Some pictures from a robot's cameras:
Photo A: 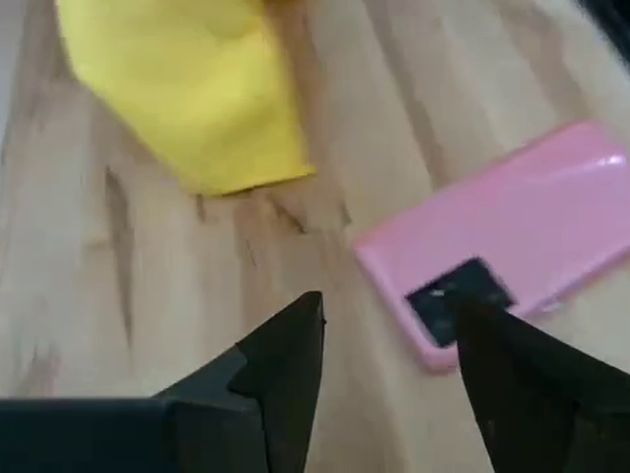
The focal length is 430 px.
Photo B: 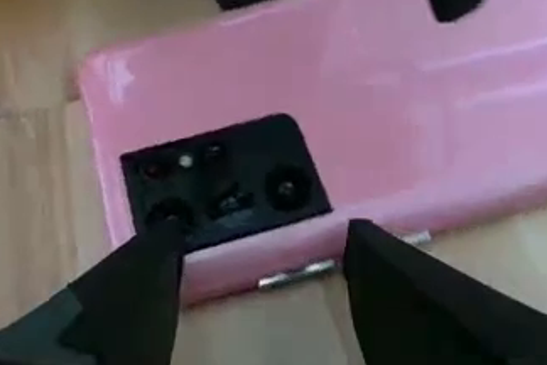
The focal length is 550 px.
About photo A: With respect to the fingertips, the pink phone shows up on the right side of the frame.
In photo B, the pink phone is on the right.
